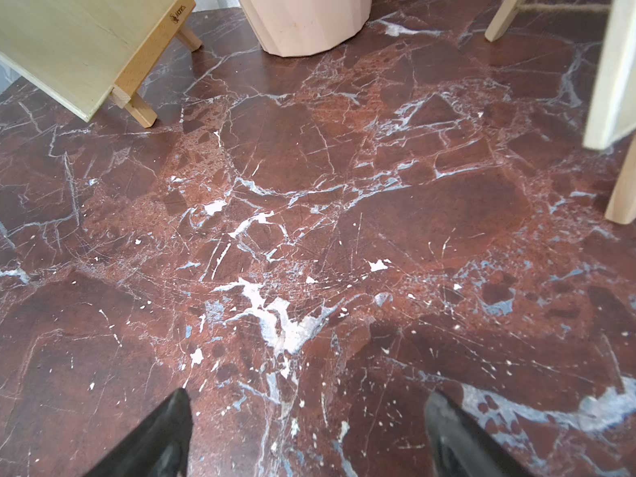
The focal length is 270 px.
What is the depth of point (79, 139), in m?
0.36
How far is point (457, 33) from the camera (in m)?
0.30
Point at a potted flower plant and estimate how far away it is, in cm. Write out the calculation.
Position in the image: (304, 25)
Edges: (252, 28), (361, 28)
Apparent span = 361 - 252 = 109 px
True span ≈ 13.2 cm
Depth = focal length · true span / apparent span = 270 · 13.2 / 109 = 32.7 cm
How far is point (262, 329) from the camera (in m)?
0.19
